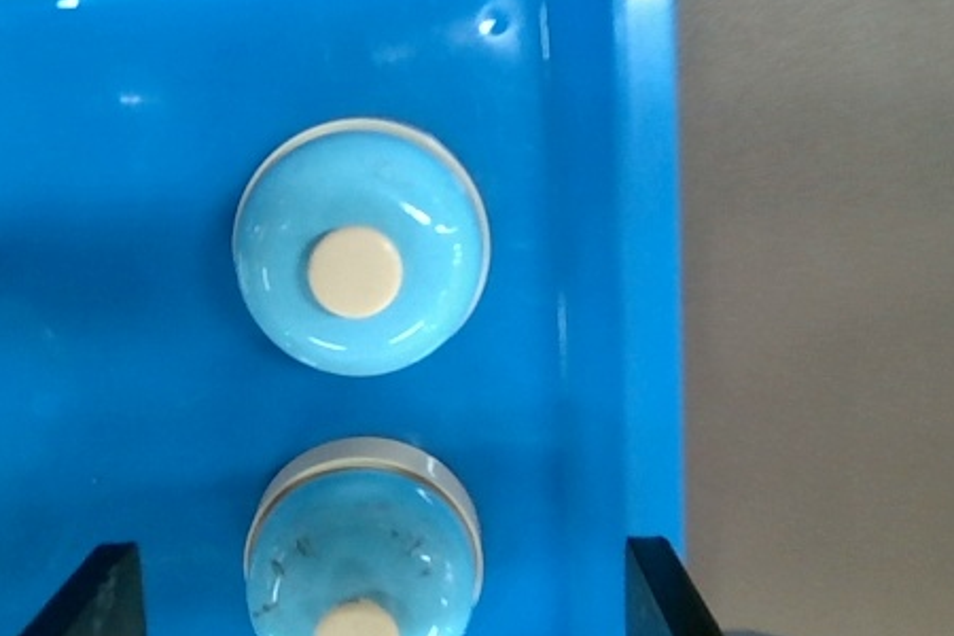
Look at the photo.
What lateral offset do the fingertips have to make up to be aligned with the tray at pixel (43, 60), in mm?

Roughly 89 mm to the left for the tray at pixel (43, 60).

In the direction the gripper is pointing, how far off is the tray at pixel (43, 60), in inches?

About 2.3 in along the axis.

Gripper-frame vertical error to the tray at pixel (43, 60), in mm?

The gripper's vertical error to the tray at pixel (43, 60), expressed in its own frame, is 104 mm up.

